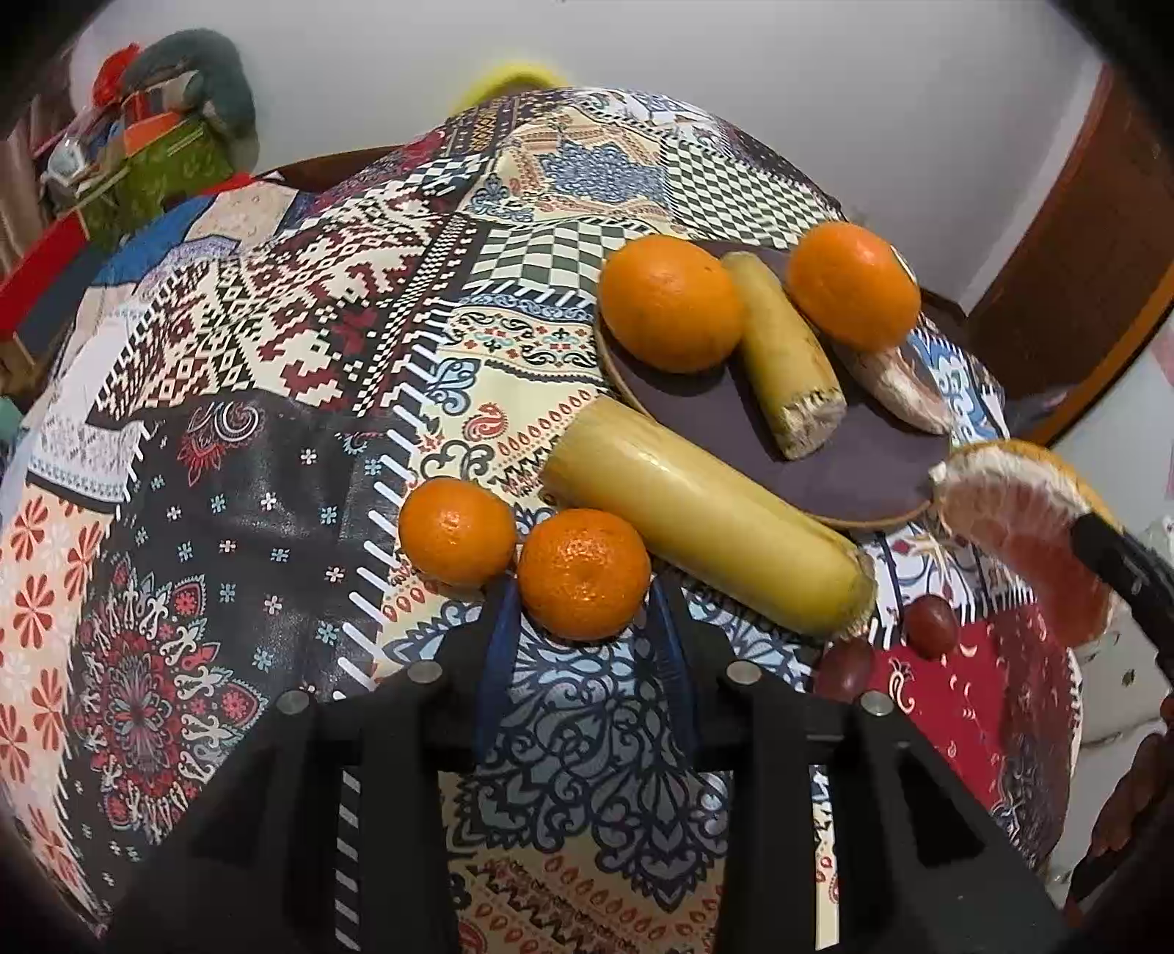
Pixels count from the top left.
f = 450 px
Q1. Does the smooth yellow cane stick fit in 6 centimeters of space side to side?
A1. yes

Q2. I'm wondering how far the smooth yellow cane stick located at x=705, y=525 is from the dimpled small mandarin located at x=584, y=573. I need it in centimetres.
A2. Best guess: 3.7 centimeters.

Q3. I'm curious how wide the dimpled small mandarin is. I need it in centimetres.
A3. Approximately 3.5 centimeters.

Q4. If I'm looking through this camera, how far away is the glossy patchwork tablecloth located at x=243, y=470 in centimetres?
A4. That's 12.0 centimeters.

